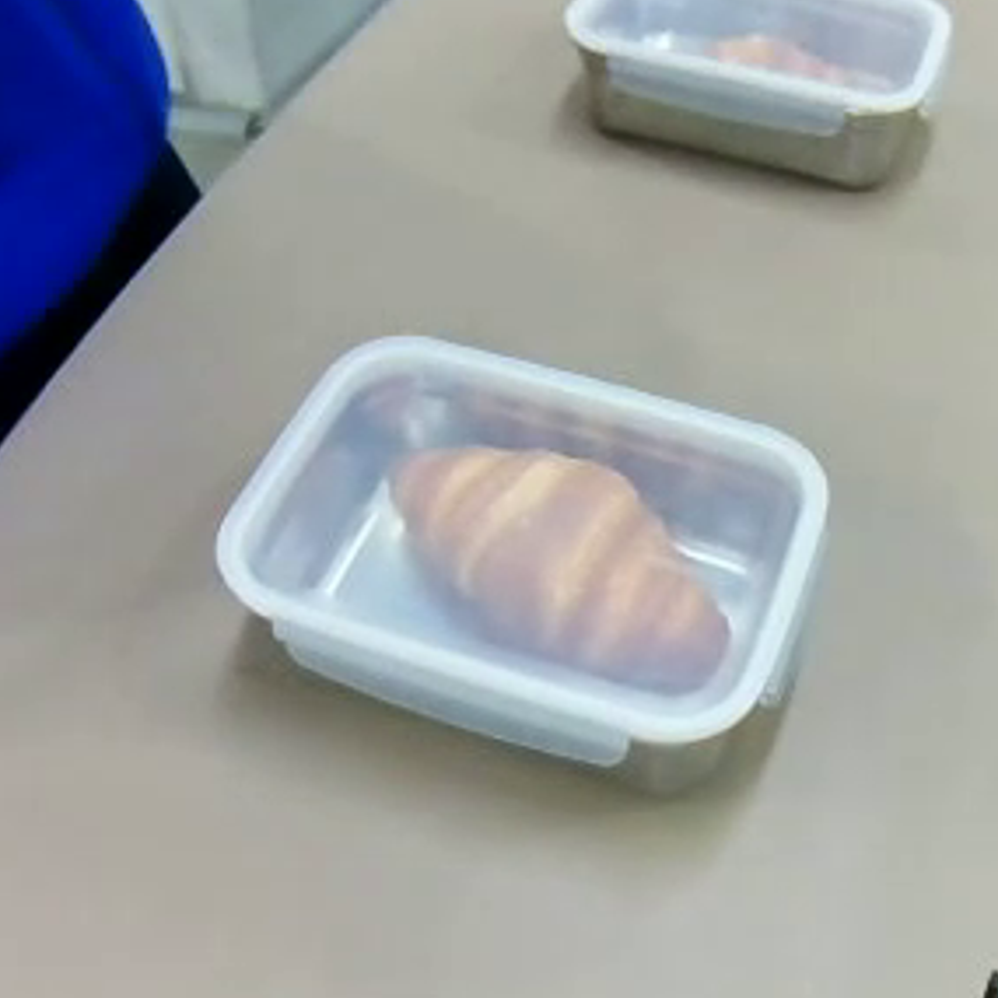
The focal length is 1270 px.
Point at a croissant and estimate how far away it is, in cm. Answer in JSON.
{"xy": [555, 558], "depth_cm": 43.6}
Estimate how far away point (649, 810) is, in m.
0.43
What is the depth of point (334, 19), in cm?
221.7
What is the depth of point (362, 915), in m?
0.41
